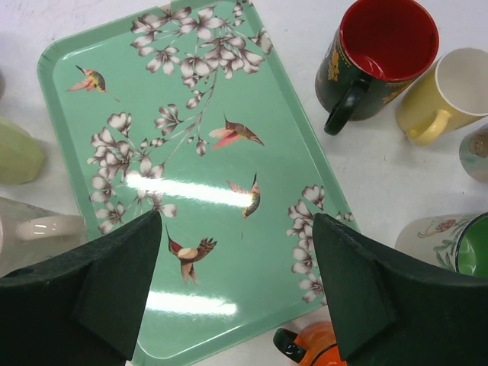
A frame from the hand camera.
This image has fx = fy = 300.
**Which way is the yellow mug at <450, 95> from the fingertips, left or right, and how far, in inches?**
right by 9.4 inches

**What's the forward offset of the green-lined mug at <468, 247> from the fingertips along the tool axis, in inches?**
3.7 inches

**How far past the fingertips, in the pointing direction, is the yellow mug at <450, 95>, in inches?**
8.3 inches

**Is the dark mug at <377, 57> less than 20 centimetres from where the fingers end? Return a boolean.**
false

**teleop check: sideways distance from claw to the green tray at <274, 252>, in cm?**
right by 4.2 centimetres

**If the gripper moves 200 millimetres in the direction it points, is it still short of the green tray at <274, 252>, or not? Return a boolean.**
false

